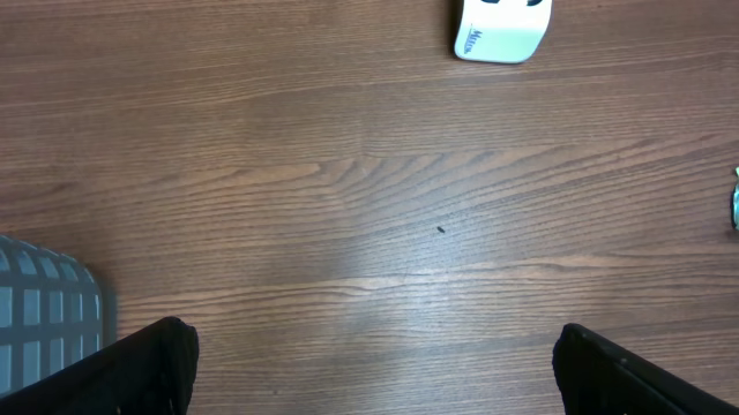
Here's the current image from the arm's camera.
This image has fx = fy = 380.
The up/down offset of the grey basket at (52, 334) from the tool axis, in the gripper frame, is 11.4cm down.
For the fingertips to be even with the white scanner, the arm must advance 35.5cm.
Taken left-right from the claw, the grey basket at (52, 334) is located 21.4cm left.
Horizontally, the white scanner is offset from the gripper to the right.
